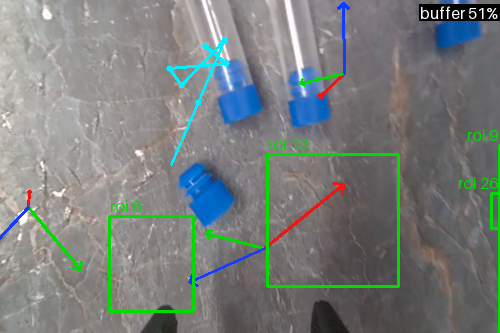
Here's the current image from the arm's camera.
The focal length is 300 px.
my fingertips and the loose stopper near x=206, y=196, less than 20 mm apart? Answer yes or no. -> No
